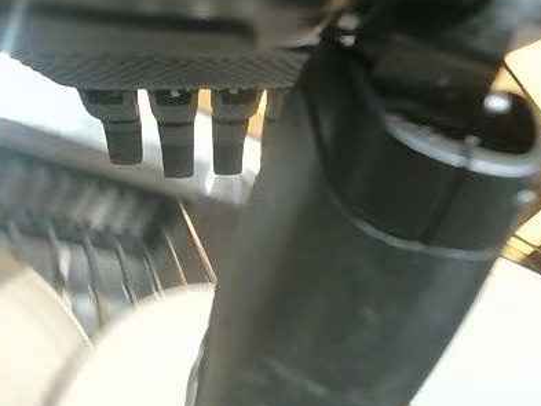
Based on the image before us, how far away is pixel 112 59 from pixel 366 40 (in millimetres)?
49

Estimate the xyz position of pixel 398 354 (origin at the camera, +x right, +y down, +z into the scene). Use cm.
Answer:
(1.8, 2.2, 6.3)

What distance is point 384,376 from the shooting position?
0.214 feet

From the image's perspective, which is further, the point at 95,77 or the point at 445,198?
the point at 95,77

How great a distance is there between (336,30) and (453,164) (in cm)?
2.2

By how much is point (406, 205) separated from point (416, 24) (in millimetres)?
21

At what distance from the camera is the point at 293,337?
65 mm

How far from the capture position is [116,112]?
0.435 feet

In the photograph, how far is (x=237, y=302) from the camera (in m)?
0.071

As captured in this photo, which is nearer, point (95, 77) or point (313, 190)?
point (313, 190)

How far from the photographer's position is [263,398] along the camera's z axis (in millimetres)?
73

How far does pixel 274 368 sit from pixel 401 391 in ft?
0.065

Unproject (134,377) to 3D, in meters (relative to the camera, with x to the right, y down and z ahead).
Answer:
(-0.079, 0.101, 0.234)

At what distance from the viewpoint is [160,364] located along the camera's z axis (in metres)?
0.247

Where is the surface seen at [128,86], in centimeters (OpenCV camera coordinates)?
(-3.1, -2.6, 8.8)

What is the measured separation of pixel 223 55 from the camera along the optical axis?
2.62 inches

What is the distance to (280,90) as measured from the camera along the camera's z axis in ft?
0.334

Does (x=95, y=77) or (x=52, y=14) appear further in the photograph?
(x=95, y=77)

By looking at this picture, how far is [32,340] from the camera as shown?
221 millimetres

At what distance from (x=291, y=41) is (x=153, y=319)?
0.234m
